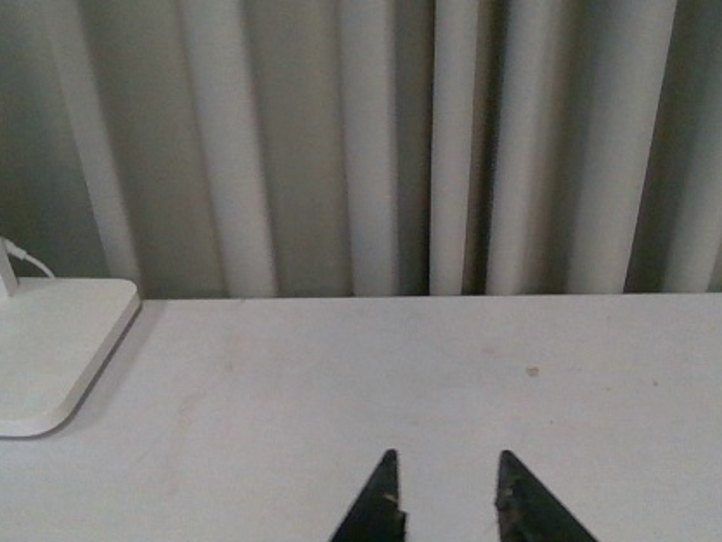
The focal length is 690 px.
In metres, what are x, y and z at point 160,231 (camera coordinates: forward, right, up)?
(0.572, -0.164, 0.032)

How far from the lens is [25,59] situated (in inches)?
20.31

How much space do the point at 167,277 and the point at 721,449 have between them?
437mm

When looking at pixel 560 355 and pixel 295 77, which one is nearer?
pixel 560 355

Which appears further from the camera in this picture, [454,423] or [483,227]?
[483,227]

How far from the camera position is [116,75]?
1.674 feet

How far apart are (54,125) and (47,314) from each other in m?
0.151

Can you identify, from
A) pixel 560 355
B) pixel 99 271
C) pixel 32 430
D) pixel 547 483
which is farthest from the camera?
pixel 99 271

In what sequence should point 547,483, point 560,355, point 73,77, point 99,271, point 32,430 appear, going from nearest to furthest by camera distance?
point 547,483 < point 32,430 < point 560,355 < point 73,77 < point 99,271

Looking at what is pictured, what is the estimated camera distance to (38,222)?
1.909ft

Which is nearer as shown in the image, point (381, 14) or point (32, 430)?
point (32, 430)

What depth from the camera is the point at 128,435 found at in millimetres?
399

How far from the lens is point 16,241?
0.580 meters

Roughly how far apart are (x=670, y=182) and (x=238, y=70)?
32.8 cm

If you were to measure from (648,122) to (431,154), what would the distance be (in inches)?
6.01

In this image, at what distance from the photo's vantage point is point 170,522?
13.48 inches

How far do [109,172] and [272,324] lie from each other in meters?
0.170

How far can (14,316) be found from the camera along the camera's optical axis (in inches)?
19.03

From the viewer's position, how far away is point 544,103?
0.477 m

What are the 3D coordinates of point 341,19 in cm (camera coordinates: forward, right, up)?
(47.1, -1.2, 16.7)

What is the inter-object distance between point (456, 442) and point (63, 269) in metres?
0.389

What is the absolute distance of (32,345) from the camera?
1.479 ft

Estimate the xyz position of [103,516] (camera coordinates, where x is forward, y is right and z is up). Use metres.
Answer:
(0.346, -0.132, -0.126)
